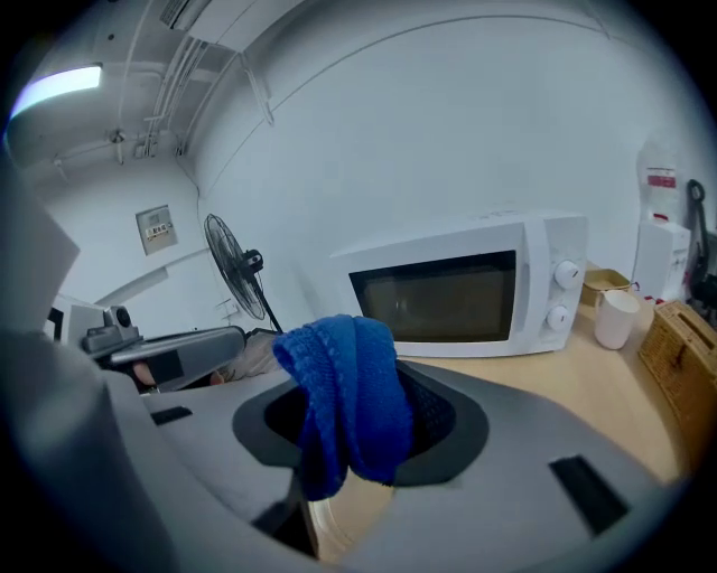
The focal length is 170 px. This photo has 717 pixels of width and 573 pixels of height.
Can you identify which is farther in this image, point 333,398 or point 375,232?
point 375,232

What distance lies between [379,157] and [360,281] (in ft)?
2.804

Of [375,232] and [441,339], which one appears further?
[375,232]

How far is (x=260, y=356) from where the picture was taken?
1.706 meters

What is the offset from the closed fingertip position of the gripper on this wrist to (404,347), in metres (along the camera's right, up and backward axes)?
(0.099, -0.087, -0.231)

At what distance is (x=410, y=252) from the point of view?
0.810 ft

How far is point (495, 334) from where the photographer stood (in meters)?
0.243

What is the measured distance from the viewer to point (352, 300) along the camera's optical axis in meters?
0.341

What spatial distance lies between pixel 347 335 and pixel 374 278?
0.698 feet

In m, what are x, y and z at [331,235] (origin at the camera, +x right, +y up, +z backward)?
(-0.211, 0.319, -1.163)

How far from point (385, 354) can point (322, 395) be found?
42 mm

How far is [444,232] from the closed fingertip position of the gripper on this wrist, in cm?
20.3

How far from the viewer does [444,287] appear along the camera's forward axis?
25.1cm

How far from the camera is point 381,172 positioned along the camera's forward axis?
33.31 inches

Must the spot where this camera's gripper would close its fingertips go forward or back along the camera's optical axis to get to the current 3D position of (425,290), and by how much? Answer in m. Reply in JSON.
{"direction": "forward", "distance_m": 0.160}

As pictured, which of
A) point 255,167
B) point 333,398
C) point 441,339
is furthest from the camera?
point 255,167

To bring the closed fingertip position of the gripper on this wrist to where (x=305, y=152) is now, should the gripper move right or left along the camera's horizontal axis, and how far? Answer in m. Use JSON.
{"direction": "left", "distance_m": 0.375}

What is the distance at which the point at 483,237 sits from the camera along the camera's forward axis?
0.634ft

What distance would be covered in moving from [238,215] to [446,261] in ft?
6.839

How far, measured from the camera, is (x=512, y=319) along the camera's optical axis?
21.9cm

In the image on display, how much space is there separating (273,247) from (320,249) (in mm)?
574

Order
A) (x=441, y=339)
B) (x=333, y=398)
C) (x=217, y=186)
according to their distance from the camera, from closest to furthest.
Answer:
(x=333, y=398) < (x=441, y=339) < (x=217, y=186)

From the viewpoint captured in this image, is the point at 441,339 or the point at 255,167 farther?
the point at 255,167

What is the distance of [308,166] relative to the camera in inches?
39.62

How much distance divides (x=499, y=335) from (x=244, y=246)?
220.9 cm

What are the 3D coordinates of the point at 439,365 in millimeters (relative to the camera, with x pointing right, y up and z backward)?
(158, -171, -305)

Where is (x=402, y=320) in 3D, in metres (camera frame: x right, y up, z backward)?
(0.079, -0.075, -0.313)
